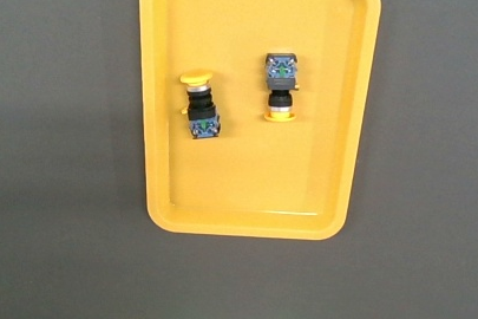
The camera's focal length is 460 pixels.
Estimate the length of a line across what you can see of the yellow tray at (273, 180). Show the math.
Real size: about 26.6 cm
Opposite edges: (142, 95), (364, 108)
Size in pixels = sqrt((364 - 142)^2 + (108 - 95)^2) = 222 px
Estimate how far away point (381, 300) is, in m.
0.703
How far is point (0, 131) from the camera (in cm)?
59.7
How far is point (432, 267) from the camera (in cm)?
67.5
